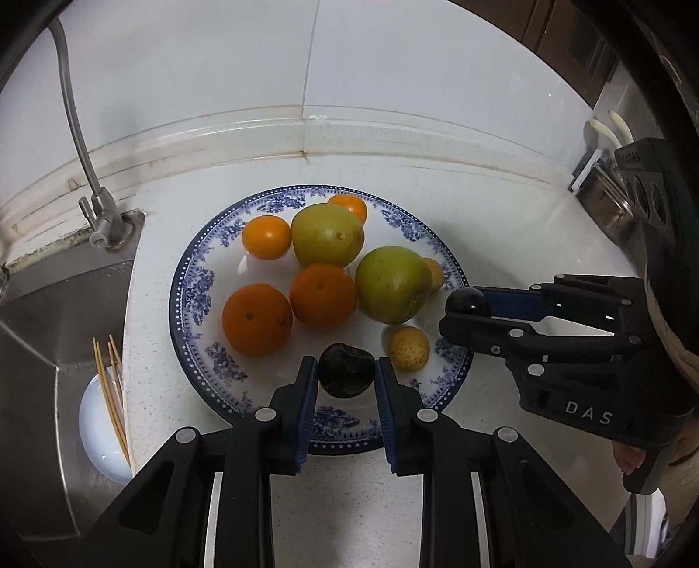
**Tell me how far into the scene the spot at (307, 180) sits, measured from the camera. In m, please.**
0.264

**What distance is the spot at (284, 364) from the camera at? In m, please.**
0.152

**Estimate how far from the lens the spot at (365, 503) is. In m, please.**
0.117

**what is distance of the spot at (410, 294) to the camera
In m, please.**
0.155

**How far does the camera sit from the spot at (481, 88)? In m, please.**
0.266

